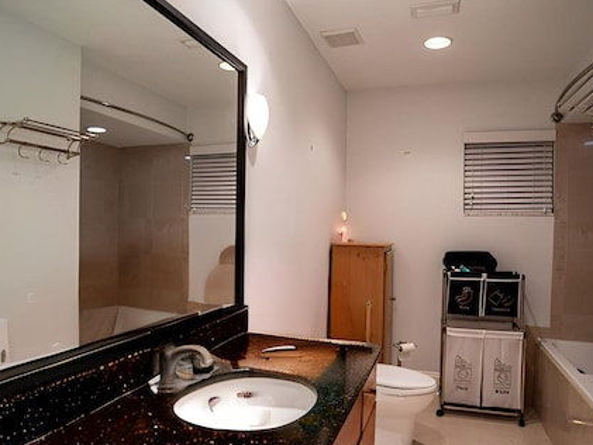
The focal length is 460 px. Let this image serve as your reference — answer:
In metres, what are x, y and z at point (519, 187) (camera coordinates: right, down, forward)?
(1.77, -0.27, 3.72)

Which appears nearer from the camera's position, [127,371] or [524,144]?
[127,371]

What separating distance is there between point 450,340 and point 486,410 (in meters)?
0.57

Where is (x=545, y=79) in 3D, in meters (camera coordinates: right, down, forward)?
(1.93, -1.10, 3.66)

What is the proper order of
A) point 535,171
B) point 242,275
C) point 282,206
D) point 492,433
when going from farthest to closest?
point 535,171
point 492,433
point 282,206
point 242,275

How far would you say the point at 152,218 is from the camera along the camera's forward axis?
4.67 ft

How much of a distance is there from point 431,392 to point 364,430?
1386mm

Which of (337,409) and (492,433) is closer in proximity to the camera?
(337,409)

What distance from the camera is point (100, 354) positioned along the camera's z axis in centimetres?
115

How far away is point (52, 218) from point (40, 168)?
0.39 feet

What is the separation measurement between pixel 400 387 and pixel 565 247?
1.89 metres

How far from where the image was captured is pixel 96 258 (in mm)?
1220

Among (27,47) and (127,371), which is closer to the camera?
(27,47)

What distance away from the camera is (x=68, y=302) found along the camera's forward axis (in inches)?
44.2

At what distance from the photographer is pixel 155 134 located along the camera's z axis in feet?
4.85

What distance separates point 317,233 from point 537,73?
2.07 meters

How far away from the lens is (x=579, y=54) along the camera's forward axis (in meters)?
3.16

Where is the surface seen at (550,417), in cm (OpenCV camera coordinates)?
(165, 128, 297)

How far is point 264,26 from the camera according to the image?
87.5 inches

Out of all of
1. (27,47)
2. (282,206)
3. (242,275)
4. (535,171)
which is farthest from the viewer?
(535,171)

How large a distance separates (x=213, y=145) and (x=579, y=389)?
2.24 m

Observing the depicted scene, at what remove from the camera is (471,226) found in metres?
3.82

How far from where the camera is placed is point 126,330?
130 cm
